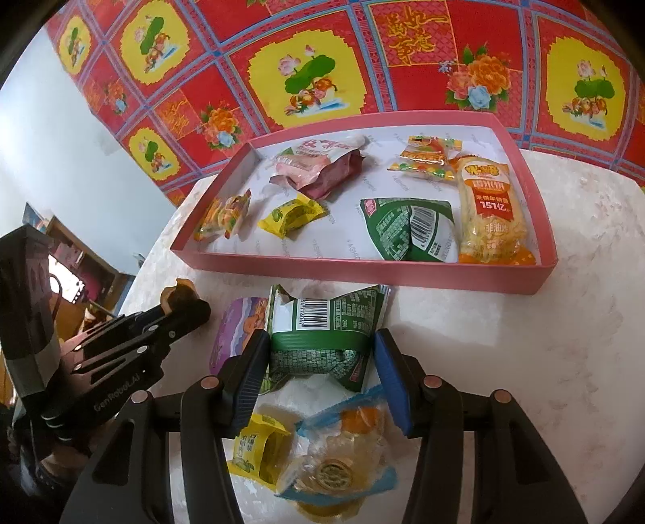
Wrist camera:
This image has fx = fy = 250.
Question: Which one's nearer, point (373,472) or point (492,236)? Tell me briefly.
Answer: Should be point (373,472).

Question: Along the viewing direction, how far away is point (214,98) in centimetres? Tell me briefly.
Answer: Depth: 21.8 centimetres.

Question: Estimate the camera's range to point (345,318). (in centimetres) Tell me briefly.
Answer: Close to 10.9 centimetres.

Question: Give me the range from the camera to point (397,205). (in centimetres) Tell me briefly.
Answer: The camera is 12.8 centimetres from point (397,205).

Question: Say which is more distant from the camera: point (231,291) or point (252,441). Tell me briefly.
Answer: Point (231,291) sits farther back.

